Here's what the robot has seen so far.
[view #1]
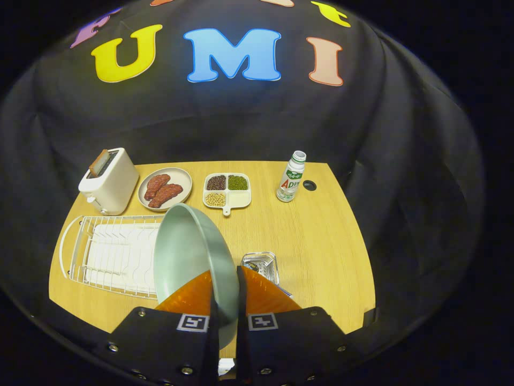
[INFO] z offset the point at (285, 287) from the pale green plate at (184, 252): 16.9cm.
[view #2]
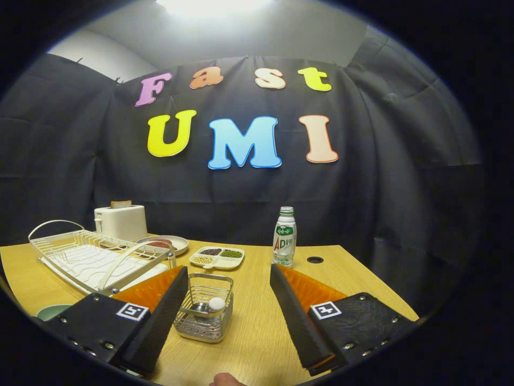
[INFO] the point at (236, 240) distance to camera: 80.1cm.
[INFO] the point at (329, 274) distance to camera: 39.9cm.
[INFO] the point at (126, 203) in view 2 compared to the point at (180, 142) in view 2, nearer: The point at (126, 203) in view 2.
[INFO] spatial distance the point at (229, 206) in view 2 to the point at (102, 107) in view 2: 122.0cm.
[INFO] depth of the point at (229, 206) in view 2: 80.5cm.
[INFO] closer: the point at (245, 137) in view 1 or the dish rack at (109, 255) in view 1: The dish rack at (109, 255) in view 1.
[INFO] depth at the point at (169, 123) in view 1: 61.0cm.
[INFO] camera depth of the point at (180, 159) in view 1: 77.4cm.
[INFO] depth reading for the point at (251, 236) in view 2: 80.0cm.
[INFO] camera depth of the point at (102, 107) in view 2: 71.7cm.
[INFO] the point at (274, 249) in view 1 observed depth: 45.8cm.
